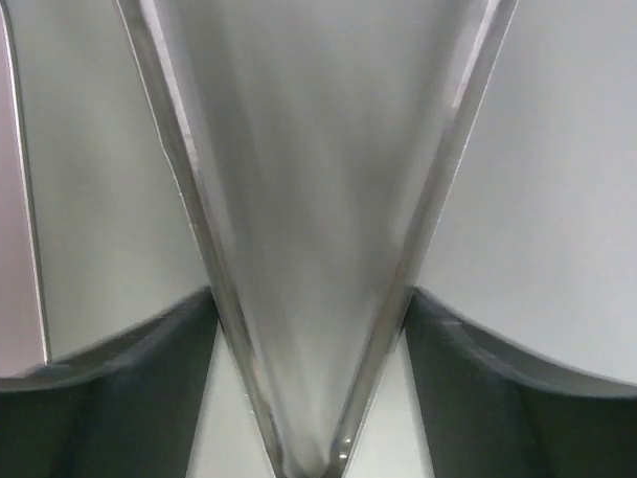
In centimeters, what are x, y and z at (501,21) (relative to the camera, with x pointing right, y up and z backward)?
(5.6, 6.6, -12.3)

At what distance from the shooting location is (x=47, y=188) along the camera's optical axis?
140 mm

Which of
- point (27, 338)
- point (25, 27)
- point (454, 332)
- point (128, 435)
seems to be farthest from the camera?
point (27, 338)

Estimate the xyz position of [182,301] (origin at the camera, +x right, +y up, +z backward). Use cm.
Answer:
(-4.0, -1.8, -12.1)

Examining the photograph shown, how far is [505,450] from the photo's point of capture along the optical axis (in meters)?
0.067

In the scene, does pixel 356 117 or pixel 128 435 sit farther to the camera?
pixel 356 117

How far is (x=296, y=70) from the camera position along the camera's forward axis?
12.8 cm

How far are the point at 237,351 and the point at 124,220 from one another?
63 mm

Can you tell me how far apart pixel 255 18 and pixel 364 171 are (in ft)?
0.190

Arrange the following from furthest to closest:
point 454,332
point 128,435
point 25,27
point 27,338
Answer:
point 27,338 → point 25,27 → point 454,332 → point 128,435

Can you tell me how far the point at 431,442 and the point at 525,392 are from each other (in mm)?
57

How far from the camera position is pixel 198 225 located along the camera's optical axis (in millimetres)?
143

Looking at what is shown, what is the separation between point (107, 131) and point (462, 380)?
12.9 centimetres

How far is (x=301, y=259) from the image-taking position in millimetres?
147

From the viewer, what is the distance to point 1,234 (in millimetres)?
134

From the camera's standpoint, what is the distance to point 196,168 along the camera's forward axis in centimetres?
13.7

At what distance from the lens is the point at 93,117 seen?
13.3 centimetres

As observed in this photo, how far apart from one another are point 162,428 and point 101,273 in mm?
79

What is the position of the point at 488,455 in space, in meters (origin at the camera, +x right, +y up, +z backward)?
(0.031, -0.039, -0.073)

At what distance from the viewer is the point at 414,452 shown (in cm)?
17.1

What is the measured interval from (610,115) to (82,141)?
17.4cm

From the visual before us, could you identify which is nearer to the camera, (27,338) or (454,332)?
(454,332)

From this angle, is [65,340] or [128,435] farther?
[65,340]
